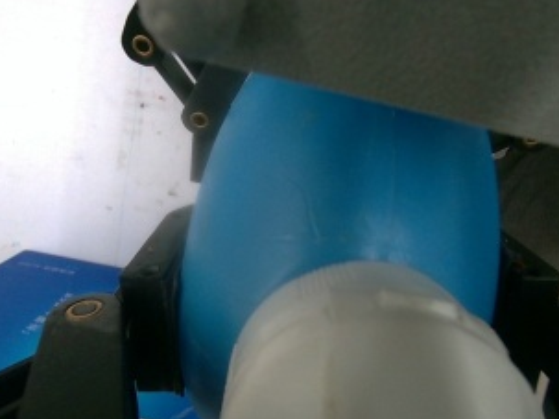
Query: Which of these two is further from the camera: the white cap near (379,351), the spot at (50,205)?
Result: The spot at (50,205).
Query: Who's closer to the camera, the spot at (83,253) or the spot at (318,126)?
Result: The spot at (318,126).
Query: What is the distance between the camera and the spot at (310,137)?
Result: 2.7 inches.
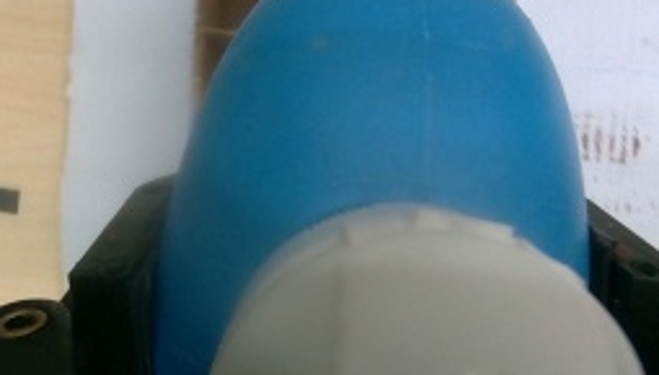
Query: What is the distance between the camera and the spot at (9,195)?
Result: 18.8 inches.
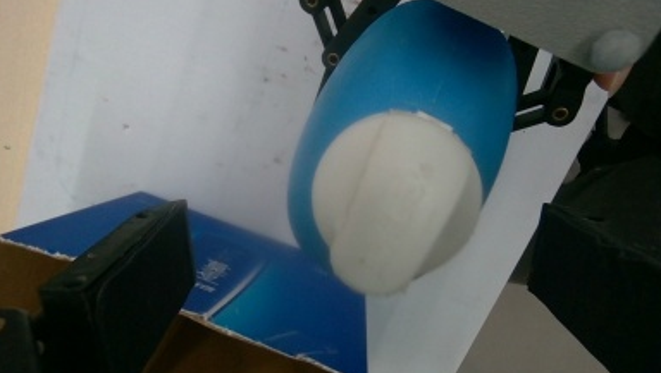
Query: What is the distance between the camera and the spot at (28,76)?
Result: 14.4 inches.
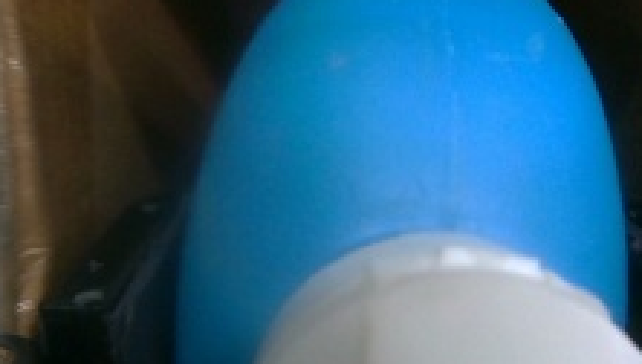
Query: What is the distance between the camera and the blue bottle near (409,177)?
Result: 2.7 inches.
